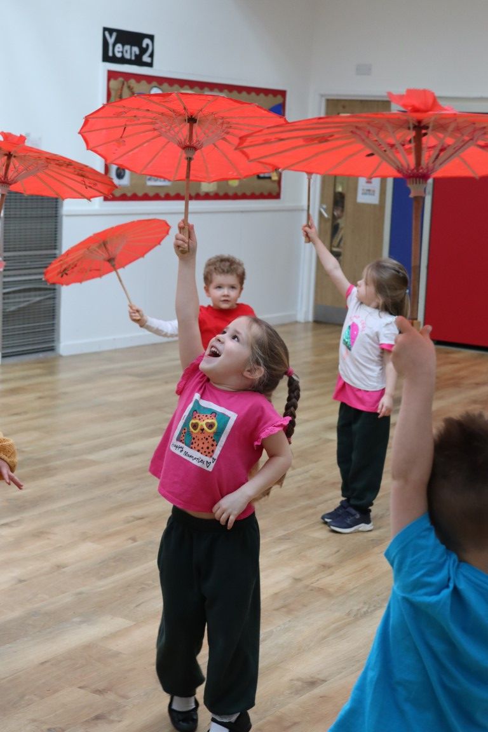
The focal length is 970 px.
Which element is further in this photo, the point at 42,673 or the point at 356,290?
the point at 356,290

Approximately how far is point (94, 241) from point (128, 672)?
1.54m

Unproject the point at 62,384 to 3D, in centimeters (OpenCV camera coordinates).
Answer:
(-125, 13, 673)

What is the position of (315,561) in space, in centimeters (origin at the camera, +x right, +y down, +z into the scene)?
(28, 75, 376)

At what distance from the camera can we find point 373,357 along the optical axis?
3.95m

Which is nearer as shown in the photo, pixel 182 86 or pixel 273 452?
pixel 273 452

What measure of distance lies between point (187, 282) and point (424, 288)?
23.6 ft

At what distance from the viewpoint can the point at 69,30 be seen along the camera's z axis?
7391mm

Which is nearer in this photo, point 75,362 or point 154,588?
point 154,588

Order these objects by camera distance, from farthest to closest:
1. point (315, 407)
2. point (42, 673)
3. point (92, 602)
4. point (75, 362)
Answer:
1. point (75, 362)
2. point (315, 407)
3. point (92, 602)
4. point (42, 673)

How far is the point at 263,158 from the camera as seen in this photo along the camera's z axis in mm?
2133

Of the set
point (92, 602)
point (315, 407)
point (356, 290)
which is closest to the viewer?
point (92, 602)

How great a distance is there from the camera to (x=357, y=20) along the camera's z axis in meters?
9.43

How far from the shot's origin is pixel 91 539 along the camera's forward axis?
3867 mm

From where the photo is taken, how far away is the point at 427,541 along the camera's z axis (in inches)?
49.3

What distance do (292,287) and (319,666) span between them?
7.48m

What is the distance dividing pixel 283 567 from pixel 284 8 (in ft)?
23.4

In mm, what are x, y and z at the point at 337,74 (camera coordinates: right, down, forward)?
(927, -2909, 9695)

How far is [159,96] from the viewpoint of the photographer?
2648mm

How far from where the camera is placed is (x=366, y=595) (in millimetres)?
3461

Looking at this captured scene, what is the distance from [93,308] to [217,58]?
263cm

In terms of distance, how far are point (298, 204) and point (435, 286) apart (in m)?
1.79

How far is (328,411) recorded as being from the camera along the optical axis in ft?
20.7
